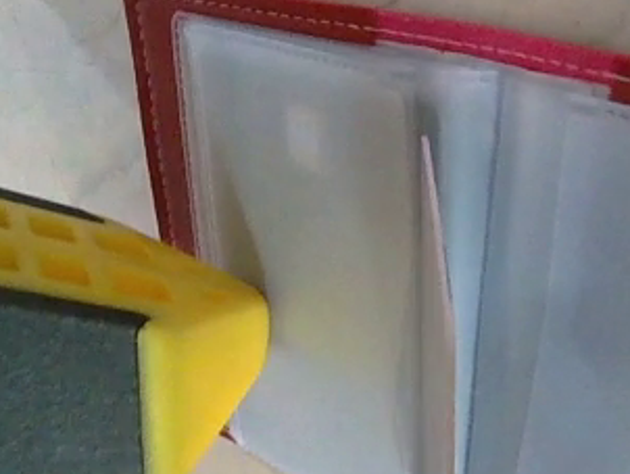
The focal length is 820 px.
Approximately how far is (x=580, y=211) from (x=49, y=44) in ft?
0.495

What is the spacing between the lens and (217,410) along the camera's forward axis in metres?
0.148

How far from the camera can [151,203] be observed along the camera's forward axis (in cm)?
20.0

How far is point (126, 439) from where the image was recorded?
13.1 cm

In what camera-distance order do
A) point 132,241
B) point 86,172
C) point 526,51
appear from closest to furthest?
1. point 526,51
2. point 132,241
3. point 86,172

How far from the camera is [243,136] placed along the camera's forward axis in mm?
156

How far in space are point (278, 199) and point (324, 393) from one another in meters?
0.038

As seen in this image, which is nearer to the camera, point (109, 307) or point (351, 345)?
point (109, 307)

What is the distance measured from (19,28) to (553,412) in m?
0.169

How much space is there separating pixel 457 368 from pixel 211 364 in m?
0.042

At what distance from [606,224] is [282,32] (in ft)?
0.225

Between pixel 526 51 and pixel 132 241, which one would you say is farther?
pixel 132 241

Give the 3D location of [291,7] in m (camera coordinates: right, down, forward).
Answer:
(-0.004, -0.039, 0.143)

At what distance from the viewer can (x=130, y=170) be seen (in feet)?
0.664

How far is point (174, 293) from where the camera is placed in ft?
0.474

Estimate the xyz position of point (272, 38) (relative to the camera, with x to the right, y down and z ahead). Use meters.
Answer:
(-0.007, -0.034, 0.146)

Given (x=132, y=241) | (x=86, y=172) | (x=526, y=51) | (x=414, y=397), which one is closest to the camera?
(x=526, y=51)

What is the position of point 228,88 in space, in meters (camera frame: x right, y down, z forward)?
(-0.015, -0.027, 0.156)

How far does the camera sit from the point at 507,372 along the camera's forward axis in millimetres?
126

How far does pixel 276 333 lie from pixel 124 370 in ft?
0.142

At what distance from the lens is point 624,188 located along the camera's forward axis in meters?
0.104

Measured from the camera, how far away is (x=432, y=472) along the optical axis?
140mm

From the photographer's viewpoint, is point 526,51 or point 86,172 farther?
point 86,172
